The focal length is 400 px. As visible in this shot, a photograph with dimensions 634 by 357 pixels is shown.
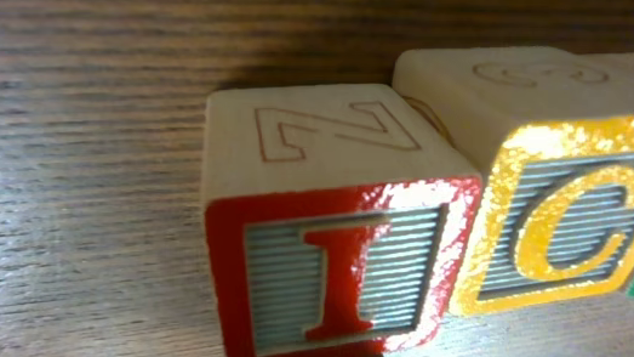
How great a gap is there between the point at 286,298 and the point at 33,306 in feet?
0.203

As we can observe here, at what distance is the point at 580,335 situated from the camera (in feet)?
0.405

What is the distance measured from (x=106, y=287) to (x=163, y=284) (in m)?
0.011

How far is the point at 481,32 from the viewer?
6.5cm

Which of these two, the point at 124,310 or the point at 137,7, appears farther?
the point at 124,310

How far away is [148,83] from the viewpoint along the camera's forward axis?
5.9cm

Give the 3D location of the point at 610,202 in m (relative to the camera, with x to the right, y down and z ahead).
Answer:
(0.035, 0.003, 0.047)

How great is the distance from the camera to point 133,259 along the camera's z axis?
0.074 m

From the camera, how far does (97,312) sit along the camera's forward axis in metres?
0.079

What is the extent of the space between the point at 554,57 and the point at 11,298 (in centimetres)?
10.4

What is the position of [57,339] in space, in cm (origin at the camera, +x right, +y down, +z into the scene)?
(-5.5, 3.4, 8.1)

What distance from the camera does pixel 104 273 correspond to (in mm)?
75

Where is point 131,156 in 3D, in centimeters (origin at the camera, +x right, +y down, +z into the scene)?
(-3.0, -0.4, 6.4)

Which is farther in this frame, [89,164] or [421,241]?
[89,164]

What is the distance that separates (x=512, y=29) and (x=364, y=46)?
2.6 centimetres

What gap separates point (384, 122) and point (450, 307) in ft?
0.087

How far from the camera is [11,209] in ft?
0.210

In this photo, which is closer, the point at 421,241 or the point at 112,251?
the point at 421,241

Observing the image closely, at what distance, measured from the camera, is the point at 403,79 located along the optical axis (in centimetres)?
6.1

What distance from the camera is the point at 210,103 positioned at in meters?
0.057

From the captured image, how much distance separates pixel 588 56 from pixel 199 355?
0.324 ft
